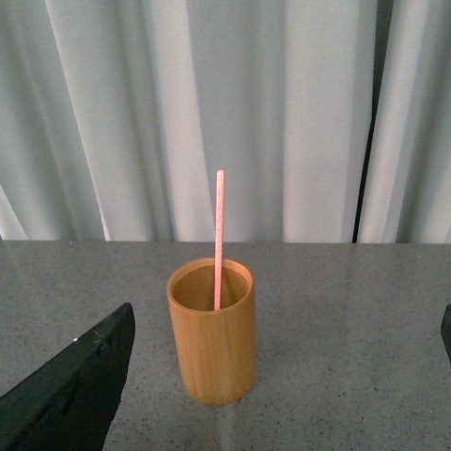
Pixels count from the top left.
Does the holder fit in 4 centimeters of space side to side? nope
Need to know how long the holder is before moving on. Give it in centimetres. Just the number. 14.6
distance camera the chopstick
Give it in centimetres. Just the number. 37.0
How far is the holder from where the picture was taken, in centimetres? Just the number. 34.0
